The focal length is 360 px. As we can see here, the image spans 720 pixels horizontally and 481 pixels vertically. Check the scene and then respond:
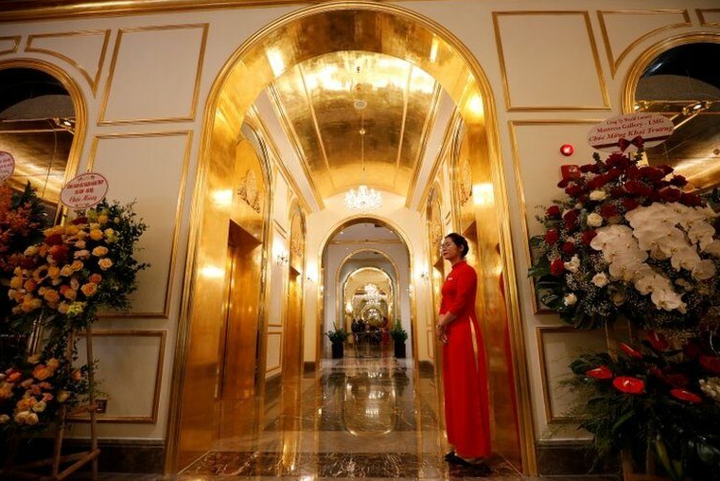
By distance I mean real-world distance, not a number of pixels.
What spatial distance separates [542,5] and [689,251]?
275cm

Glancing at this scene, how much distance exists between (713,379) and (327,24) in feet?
12.6

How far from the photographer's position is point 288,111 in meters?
5.77

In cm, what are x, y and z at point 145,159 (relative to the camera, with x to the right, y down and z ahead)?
(-177, -67, 294)

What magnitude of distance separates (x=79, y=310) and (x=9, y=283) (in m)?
0.62

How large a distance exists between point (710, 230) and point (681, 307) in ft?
1.26

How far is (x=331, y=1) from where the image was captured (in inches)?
134

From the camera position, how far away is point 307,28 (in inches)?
138

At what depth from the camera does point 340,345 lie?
41.1 ft

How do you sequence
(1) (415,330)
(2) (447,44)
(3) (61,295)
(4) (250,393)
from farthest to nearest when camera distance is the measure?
(1) (415,330)
(4) (250,393)
(2) (447,44)
(3) (61,295)

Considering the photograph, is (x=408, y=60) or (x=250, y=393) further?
(x=250, y=393)

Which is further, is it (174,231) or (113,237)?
(174,231)

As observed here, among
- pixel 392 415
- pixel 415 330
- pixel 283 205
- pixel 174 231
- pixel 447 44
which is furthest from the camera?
pixel 415 330

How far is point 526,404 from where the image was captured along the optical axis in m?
2.33

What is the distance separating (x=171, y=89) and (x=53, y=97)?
1.50 meters

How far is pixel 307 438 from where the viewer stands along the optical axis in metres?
3.04

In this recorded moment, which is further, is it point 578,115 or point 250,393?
point 250,393

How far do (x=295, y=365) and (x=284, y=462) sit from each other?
5.55 metres

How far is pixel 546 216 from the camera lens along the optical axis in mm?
2219

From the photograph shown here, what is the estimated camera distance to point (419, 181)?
8061 mm

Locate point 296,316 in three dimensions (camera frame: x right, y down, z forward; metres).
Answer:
(-1.46, 1.75, 8.21)

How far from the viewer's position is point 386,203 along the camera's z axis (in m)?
9.46

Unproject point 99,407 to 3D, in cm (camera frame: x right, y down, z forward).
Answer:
(-179, 115, 245)
